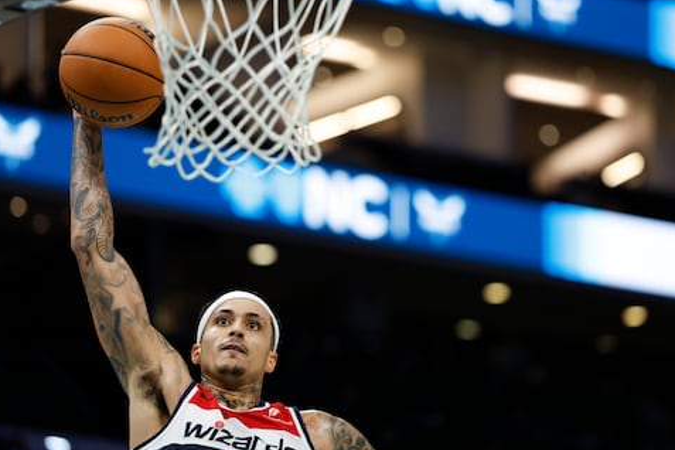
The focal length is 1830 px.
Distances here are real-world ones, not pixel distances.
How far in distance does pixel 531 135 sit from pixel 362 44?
9.25 ft

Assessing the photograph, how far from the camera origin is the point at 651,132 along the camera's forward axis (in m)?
18.6

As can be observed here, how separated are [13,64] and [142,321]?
27.1ft

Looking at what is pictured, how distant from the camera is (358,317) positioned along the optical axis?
1713 centimetres

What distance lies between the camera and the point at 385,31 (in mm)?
16537

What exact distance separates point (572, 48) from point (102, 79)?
9920mm

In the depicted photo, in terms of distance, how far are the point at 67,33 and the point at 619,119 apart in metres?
6.42

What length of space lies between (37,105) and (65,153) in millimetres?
390

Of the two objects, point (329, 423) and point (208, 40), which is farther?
point (208, 40)

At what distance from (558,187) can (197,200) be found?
13.9ft

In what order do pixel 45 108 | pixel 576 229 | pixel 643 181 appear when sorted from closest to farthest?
pixel 45 108
pixel 576 229
pixel 643 181

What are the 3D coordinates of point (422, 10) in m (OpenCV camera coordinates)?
(0.67, -1.70, 14.58)

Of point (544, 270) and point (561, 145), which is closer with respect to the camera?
point (544, 270)

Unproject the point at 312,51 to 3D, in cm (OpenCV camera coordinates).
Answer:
(-9, -60, 636)

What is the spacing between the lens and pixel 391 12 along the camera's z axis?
14.8 meters

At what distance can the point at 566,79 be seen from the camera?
18.1 metres

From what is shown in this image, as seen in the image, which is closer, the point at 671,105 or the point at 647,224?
the point at 647,224

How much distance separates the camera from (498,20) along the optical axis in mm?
14971

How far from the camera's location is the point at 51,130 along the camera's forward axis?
12.6 meters

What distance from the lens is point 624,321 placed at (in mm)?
17529

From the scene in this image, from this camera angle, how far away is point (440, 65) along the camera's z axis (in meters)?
17.4

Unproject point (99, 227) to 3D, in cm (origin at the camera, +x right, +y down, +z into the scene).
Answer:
(-77, 1, 592)

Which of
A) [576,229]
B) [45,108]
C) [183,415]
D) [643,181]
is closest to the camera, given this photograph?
[183,415]
